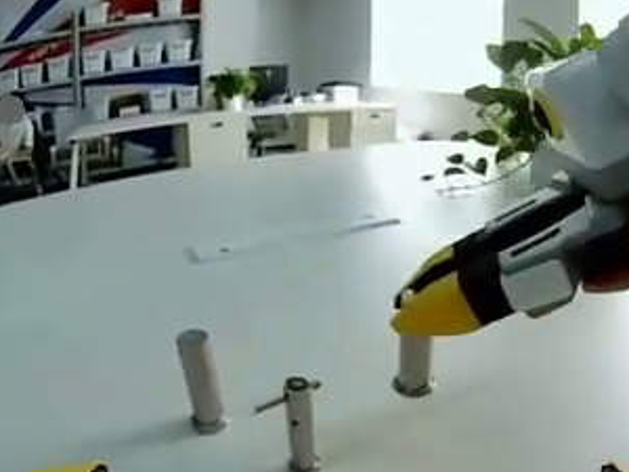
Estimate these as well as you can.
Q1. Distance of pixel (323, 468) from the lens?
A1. Maybe 22.5 cm.

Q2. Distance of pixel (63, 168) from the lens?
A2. Maybe 363.5 cm.

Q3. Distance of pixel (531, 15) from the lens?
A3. Maybe 242.0 cm.

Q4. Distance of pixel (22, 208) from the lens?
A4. Maybe 82.9 cm.

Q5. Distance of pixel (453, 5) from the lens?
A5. Maybe 320.6 cm.

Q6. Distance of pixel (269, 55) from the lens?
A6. Maybe 539.0 cm.

